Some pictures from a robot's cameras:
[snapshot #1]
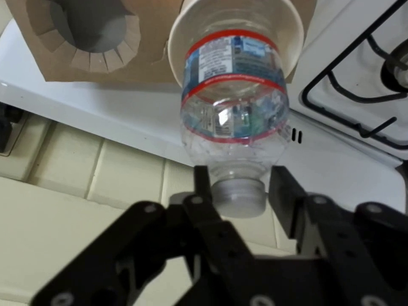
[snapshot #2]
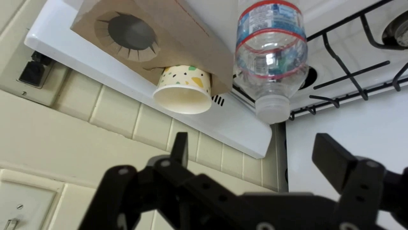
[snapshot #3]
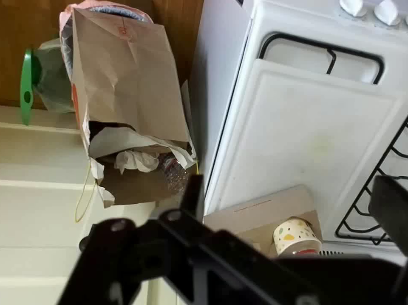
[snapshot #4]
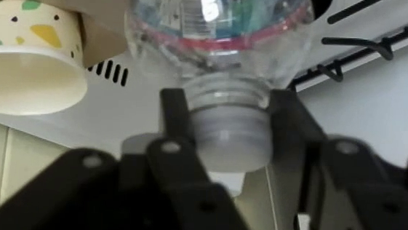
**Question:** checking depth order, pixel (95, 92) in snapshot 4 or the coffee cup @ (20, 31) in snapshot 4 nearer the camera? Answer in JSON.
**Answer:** {"estimate": "coffee cup @ (20, 31) in snapshot 4"}

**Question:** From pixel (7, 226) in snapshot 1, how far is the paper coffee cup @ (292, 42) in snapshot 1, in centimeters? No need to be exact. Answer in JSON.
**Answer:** {"estimate_cm": 27}

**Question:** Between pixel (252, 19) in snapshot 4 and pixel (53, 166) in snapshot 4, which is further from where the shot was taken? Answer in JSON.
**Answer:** {"estimate": "pixel (252, 19) in snapshot 4"}

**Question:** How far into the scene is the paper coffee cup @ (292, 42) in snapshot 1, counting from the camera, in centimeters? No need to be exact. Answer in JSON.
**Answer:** {"estimate_cm": 20}

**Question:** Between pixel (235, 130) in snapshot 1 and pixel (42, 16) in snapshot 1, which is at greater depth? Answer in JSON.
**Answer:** {"estimate": "pixel (42, 16) in snapshot 1"}

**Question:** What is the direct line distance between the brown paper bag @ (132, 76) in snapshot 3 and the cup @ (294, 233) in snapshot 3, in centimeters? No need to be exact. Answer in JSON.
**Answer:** {"estimate_cm": 47}

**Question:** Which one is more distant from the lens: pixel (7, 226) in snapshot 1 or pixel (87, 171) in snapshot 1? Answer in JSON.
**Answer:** {"estimate": "pixel (87, 171) in snapshot 1"}

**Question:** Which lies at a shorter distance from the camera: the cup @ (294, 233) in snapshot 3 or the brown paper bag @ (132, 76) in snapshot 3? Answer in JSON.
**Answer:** {"estimate": "cup"}

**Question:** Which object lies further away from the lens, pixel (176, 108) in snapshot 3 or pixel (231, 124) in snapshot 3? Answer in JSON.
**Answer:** {"estimate": "pixel (176, 108) in snapshot 3"}

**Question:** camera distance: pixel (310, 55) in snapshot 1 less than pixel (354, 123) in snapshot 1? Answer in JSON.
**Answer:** {"estimate": true}

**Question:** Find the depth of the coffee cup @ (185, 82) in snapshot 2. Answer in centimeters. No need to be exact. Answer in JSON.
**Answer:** {"estimate_cm": 32}

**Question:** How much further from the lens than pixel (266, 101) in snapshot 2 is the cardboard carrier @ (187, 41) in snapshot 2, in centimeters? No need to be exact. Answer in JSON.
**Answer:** {"estimate_cm": 12}

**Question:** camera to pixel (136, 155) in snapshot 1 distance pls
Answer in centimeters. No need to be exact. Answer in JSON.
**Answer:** {"estimate_cm": 39}

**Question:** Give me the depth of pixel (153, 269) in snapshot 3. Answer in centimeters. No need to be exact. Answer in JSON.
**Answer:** {"estimate_cm": 12}

